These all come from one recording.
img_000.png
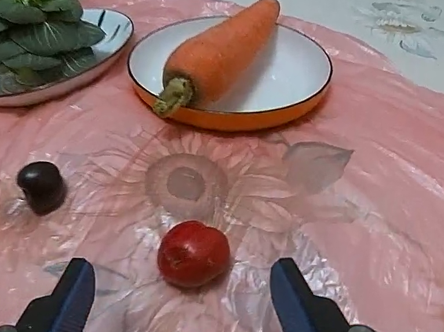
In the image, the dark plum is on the left.
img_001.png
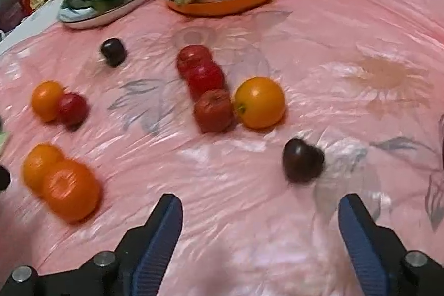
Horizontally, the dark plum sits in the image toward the right.
